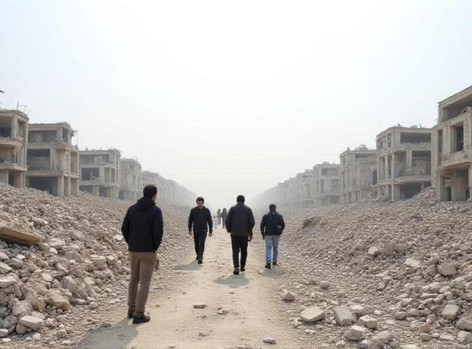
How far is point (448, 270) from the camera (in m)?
6.44
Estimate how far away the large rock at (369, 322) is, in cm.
498.8
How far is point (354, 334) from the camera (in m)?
4.67
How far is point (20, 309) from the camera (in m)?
5.17
